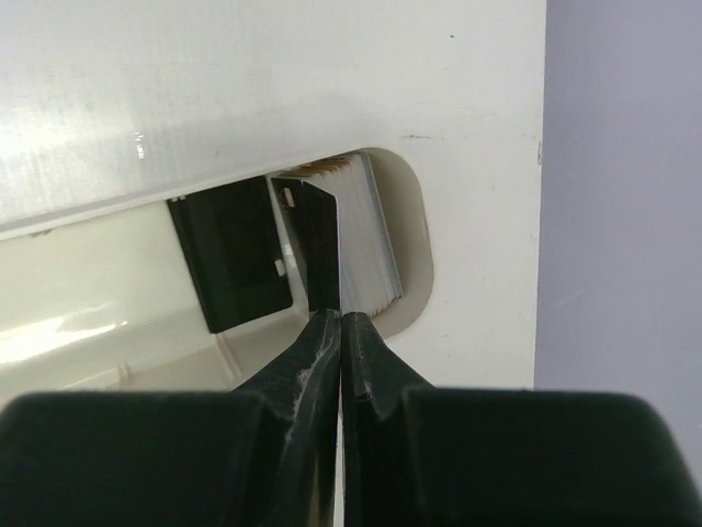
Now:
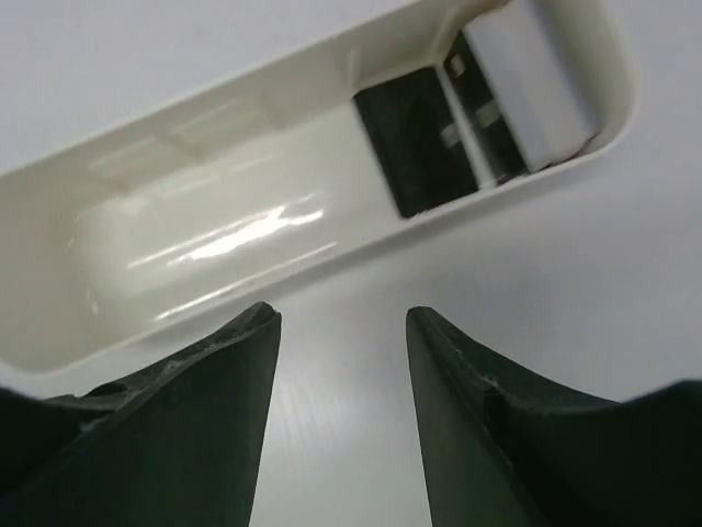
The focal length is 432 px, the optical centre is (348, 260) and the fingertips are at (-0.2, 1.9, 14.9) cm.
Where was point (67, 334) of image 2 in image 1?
out of view
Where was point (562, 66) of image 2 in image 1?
[383, 231]
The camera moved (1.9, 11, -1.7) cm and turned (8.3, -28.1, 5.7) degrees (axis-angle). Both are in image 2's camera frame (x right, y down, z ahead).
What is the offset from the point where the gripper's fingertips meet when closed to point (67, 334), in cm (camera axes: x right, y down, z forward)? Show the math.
In image 1: out of view, so can't triangulate
Depth ~ 27.2 cm
Right of the camera ~ -17.9 cm
Down from the camera ~ 4.7 cm
Offset = (right, down, depth) - fingertips = (-17.9, 4.7, 27.2) - (-0.2, 1.9, 14.9) = (-17.7, 2.8, 12.3) cm
Would closing now pinch that exact spot? no
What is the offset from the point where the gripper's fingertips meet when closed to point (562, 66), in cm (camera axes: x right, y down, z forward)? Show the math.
In image 1: (383, 231)
Lens distortion: small
Corrected for the turn = (383, 231) rotated by (-8.3, 28.1, -5.7) degrees = (625, 279)
Parallax in y = 279 - 66 = 213 px
Pixels from centre = 279 - 260 = 19 px
Depth = (focal length * move down - pixels from centre * move ahead) / parallax = (432 * 11 - 19 * (-1.7)) / 213 = (4752 - (-32.3)) / 213 = 4784.3 / 213 = 22.5 cm
Right of the camera ~ 11.2 cm
Down from the camera ~ -10.2 cm
Offset = (right, down, depth) - fingertips = (11.2, -10.2, 22.5) - (-0.2, 1.9, 14.9) = (11.4, -12.1, 7.6) cm
Would closing now pinch that exact spot? no
